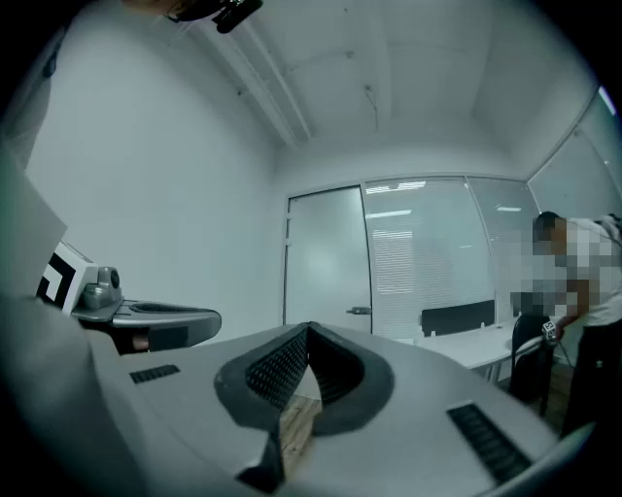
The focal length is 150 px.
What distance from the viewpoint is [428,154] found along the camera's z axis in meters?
1.284

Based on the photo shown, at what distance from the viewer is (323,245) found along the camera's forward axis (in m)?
1.533

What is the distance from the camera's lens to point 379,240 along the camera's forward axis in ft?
4.397

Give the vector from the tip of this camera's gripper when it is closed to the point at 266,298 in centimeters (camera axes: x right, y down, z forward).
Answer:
(-49.2, 50.3, 147.8)

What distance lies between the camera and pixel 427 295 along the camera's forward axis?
109.6 cm

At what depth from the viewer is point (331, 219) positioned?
5.104 ft

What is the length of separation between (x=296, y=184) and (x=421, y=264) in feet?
5.422

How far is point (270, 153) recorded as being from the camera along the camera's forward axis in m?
1.913

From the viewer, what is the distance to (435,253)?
3.719 ft

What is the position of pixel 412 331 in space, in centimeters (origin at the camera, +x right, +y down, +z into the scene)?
(92.5, 74.4, 107.2)

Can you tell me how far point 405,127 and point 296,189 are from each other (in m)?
1.750

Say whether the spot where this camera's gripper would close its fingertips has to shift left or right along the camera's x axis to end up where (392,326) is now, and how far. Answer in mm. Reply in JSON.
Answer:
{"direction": "right", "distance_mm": 749}

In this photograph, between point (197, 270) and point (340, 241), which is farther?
point (340, 241)

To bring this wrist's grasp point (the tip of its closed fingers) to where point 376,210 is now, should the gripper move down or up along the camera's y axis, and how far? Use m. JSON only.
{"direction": "up", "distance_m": 0.460}

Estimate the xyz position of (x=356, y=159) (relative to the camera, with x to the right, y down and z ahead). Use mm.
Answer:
(553, -1096, 1575)

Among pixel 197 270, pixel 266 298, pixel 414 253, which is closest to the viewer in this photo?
pixel 197 270

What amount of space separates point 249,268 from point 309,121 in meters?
2.207

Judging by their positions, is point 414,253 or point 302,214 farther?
point 302,214

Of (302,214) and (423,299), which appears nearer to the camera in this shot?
(423,299)

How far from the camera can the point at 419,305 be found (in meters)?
1.103

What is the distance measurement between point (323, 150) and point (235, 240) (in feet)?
5.248

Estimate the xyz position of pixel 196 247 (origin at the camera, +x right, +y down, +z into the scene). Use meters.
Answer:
(-0.837, -0.020, 0.921)

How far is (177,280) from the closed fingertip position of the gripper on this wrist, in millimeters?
1098

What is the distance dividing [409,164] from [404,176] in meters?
0.203

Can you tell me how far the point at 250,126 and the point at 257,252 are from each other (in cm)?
162.6

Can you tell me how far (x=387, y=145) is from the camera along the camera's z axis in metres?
1.480

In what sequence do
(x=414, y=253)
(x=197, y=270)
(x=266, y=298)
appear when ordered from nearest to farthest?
(x=197, y=270) → (x=414, y=253) → (x=266, y=298)
